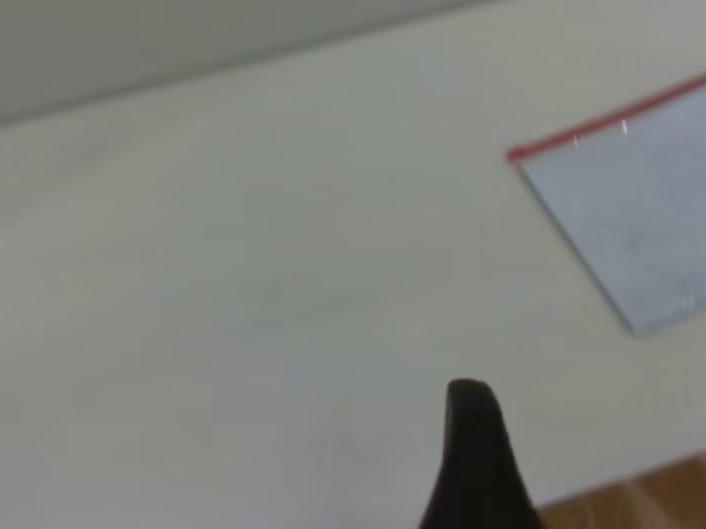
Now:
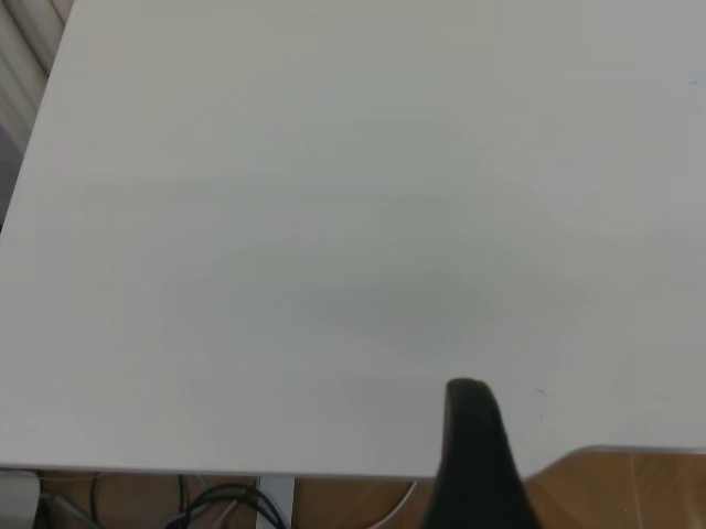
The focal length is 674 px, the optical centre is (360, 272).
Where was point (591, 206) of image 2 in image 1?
[448, 321]
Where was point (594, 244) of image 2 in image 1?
[458, 353]
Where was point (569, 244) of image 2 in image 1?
[440, 359]
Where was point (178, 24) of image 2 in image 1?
[55, 260]
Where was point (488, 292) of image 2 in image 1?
[390, 422]
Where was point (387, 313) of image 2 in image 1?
[316, 469]
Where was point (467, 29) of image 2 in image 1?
[306, 193]
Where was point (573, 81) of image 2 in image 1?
[403, 215]
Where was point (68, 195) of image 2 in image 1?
[8, 455]
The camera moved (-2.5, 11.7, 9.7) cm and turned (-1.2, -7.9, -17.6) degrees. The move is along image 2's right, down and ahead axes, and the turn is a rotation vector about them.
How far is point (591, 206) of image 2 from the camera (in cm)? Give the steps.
In image 1: (448, 321)
Lens distortion: small
Without the rotation = (448, 321) rotated by (1.2, 7.9, 17.6) degrees = (526, 347)
Parallax in y = 347 - 206 = 141 px
Pixels from centre = 347 - 272 = 75 px
Depth = (focal length * move down - pixels from centre * move ahead) / parallax = (674 * 11.7 - 75 * 9.7) / 141 = (7885.8 - 727.5) / 141 = 7158.3 / 141 = 50.8 cm
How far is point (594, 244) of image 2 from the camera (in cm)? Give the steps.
In image 1: (458, 353)
Lens distortion: small
Without the rotation = (458, 353) rotated by (1.2, 7.9, 17.6) degrees = (525, 382)
Parallax in y = 382 - 244 = 138 px
Pixels from centre = 382 - 272 = 110 px
Depth = (focal length * move down - pixels from centre * move ahead) / parallax = (674 * 11.7 - 110 * 9.7) / 138 = (7885.8 - 1067) / 138 = 6818.8 / 138 = 49.4 cm
